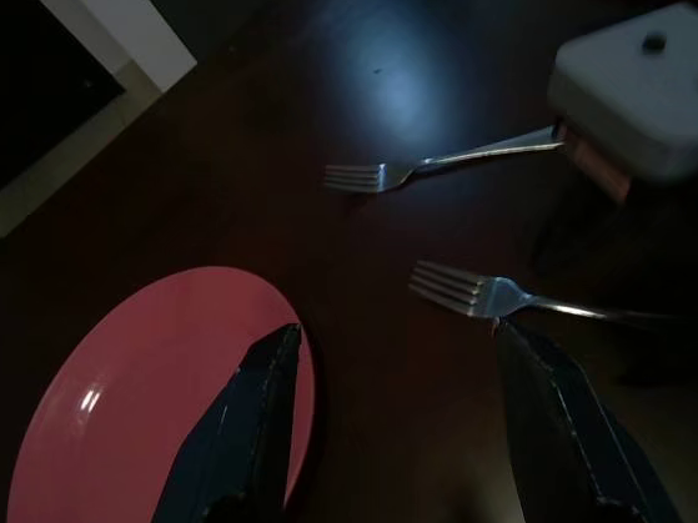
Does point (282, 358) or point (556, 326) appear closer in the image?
point (282, 358)

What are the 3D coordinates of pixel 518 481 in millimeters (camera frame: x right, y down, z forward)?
(31, 41, 92)

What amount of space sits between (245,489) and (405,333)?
0.646 feet

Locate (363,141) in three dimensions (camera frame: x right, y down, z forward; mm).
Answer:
(11, -84, 359)

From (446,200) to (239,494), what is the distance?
250mm

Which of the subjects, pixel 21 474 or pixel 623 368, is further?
pixel 21 474

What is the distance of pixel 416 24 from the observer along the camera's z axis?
416 millimetres

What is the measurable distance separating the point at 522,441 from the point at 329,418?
0.564ft

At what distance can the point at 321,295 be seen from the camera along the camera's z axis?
0.976 ft

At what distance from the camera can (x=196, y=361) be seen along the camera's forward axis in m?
0.316

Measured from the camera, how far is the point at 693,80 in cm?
14.2

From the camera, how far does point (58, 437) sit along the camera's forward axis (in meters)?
0.324

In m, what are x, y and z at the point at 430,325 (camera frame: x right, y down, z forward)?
(0.041, 0.032, 0.253)

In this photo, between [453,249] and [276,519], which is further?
[453,249]

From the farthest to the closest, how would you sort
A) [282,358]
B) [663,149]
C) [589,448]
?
[663,149]
[282,358]
[589,448]

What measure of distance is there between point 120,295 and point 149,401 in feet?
0.346

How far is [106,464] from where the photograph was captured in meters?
0.302

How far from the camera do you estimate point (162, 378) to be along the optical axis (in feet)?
1.055

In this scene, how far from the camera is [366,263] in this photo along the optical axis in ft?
0.966

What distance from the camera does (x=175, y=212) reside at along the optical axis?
41.5cm

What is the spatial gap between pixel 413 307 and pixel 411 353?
26 millimetres

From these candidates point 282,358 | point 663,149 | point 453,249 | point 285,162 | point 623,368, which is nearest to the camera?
point 282,358

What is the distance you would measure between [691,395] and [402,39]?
0.333 meters
